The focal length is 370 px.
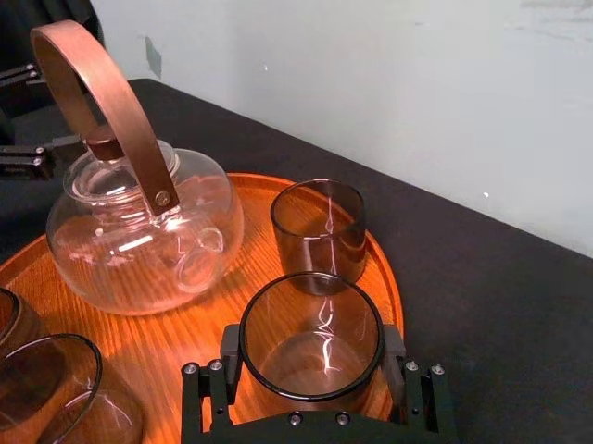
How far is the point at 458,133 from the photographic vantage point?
319mm

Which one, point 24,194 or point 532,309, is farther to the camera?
point 24,194

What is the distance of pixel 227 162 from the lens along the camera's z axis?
44.7cm

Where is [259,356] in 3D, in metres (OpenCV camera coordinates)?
(-0.020, 0.066, 0.187)

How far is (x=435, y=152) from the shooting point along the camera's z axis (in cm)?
34.5

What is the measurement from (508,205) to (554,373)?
0.152 m

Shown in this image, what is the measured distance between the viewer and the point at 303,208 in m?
0.286

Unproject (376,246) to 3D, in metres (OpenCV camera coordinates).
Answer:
(0.061, 0.015, 0.286)

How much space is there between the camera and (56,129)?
60.5 cm

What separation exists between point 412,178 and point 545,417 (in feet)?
0.792

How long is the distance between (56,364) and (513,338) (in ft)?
0.920

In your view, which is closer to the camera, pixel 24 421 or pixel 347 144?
pixel 24 421

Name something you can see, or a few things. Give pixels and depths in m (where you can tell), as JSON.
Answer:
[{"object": "glass", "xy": [310, 326]}, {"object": "tray", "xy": [186, 345], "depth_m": 0.253}]

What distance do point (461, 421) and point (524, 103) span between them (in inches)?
8.89

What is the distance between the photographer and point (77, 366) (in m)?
0.214

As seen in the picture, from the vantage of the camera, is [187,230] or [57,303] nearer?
[187,230]

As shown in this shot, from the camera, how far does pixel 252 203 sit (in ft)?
1.206

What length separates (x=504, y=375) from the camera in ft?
0.705
